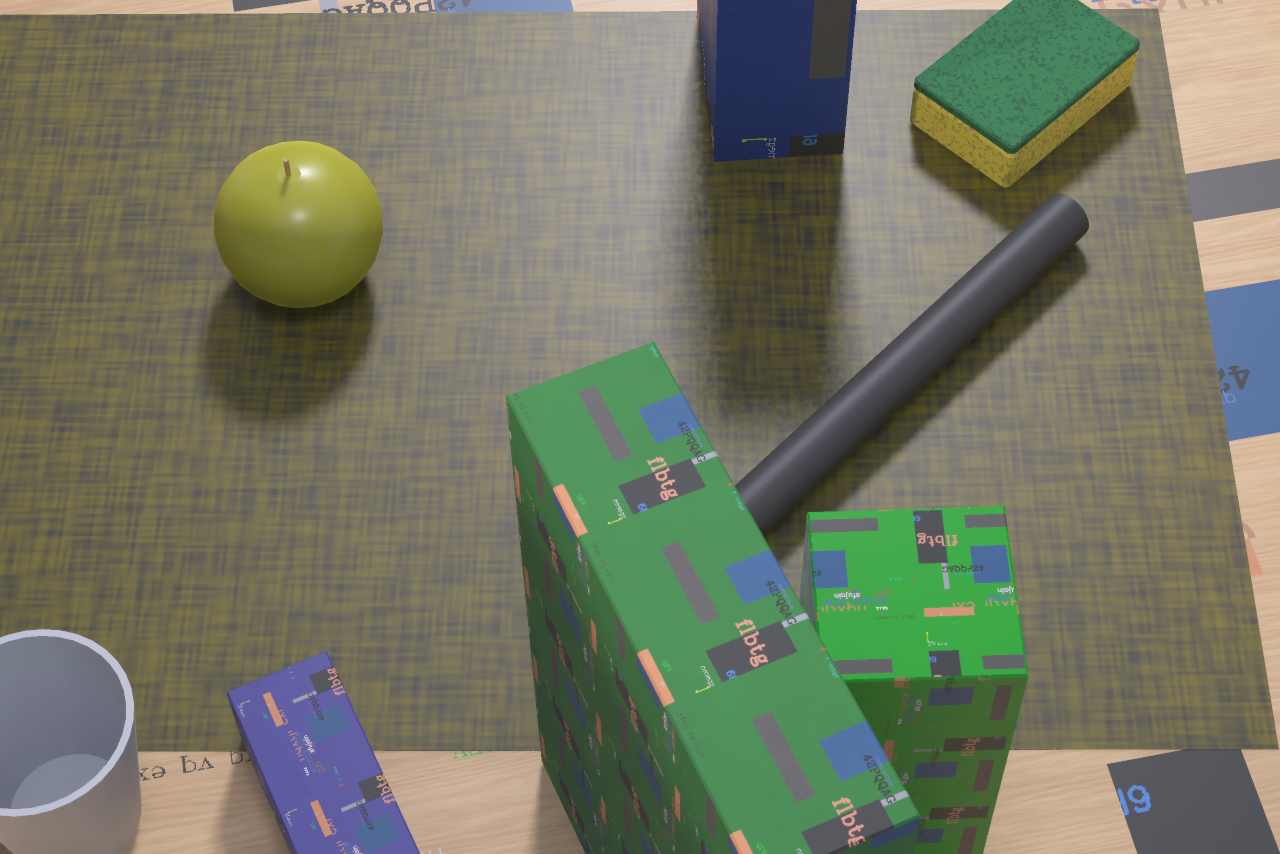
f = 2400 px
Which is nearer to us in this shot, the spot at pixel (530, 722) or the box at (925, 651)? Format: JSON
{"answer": "box at (925, 651)"}
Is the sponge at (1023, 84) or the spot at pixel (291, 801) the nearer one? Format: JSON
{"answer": "spot at pixel (291, 801)"}
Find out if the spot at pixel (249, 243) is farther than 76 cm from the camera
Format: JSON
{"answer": true}
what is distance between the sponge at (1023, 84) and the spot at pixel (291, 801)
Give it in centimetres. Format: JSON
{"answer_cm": 50.8}
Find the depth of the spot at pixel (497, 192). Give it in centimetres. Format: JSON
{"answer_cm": 118.7}
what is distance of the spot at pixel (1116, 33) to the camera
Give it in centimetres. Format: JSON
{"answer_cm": 120.0}
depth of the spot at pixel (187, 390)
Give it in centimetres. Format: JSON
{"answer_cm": 112.2}
